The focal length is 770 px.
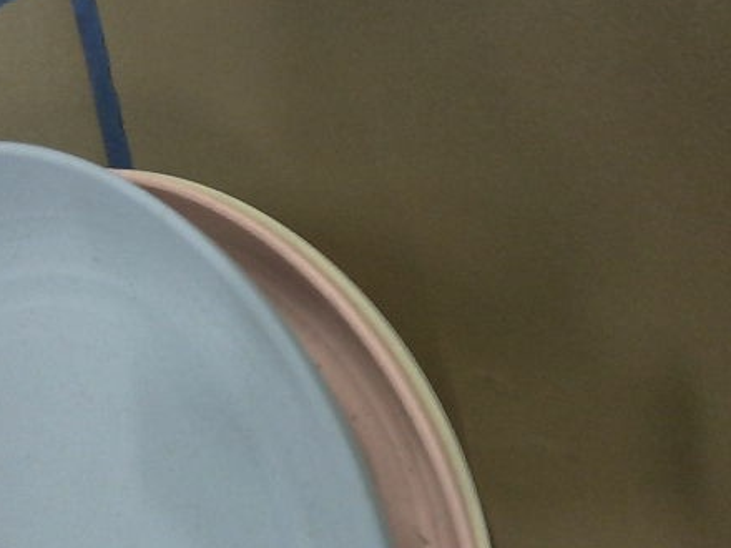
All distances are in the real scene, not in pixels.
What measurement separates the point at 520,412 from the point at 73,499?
119 mm

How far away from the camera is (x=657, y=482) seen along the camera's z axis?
0.609 ft

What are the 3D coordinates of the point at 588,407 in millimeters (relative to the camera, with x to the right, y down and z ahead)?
(55, 33, 191)

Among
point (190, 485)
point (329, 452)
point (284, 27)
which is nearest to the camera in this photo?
point (329, 452)

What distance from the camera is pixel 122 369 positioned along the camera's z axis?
19.3 cm

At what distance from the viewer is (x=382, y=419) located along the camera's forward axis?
0.638ft

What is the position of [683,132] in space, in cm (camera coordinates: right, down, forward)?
(7.3, -3.3, 17.9)

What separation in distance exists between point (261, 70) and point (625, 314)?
12.1 cm

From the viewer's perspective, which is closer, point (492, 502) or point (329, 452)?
point (329, 452)

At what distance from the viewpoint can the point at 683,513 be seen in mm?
184

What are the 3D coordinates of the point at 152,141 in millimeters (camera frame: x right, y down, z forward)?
(-68, -42, 242)

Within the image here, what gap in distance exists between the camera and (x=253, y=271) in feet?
0.674

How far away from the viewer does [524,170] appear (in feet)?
0.637

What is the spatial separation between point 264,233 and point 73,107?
0.336ft

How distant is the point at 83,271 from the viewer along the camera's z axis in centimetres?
19.2

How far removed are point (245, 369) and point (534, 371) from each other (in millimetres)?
73

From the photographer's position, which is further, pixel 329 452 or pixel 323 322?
pixel 323 322

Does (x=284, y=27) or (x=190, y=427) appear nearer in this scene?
(x=190, y=427)

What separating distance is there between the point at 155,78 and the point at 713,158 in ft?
0.532

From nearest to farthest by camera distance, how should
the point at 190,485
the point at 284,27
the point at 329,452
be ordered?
1. the point at 329,452
2. the point at 190,485
3. the point at 284,27

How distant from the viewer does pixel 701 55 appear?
0.176 m

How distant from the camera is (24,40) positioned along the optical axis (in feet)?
0.862

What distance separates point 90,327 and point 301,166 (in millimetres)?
73
